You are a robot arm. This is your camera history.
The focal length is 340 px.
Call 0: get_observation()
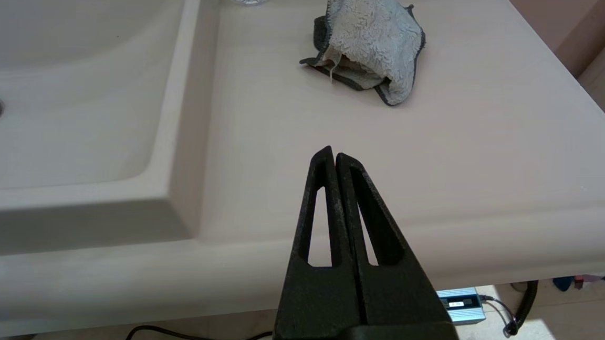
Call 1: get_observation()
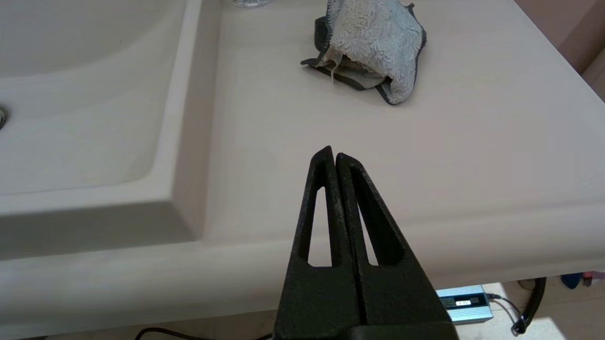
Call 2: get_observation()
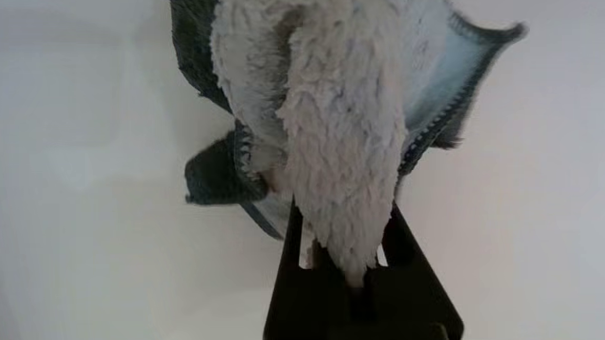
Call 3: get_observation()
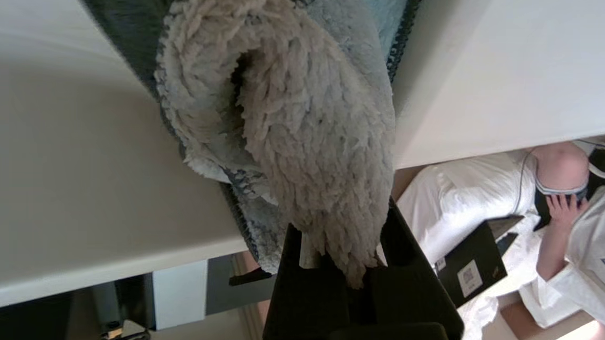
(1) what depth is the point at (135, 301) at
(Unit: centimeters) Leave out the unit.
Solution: 36.6
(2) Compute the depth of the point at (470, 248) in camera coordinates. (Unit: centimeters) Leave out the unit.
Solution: 113.4
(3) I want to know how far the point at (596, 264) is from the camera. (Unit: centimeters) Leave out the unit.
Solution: 109.1
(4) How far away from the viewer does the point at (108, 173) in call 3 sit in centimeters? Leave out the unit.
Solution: 16.6
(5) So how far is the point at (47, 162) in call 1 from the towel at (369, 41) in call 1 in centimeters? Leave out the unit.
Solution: 32.5
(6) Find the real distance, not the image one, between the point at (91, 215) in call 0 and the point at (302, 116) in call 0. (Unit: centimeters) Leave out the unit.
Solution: 18.0
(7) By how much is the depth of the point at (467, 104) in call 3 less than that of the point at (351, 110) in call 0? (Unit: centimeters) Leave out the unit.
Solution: 9.1
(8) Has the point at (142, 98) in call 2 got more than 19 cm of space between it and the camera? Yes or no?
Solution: No
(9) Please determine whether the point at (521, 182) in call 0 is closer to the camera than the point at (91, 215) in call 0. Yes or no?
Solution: No
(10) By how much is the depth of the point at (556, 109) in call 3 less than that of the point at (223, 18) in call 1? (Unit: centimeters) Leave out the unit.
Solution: 13.5
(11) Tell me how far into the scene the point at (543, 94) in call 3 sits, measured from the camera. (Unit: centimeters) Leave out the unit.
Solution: 24.3
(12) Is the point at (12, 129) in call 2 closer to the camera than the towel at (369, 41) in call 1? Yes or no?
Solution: Yes
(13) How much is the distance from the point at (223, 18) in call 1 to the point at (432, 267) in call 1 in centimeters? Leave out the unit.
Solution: 35.6
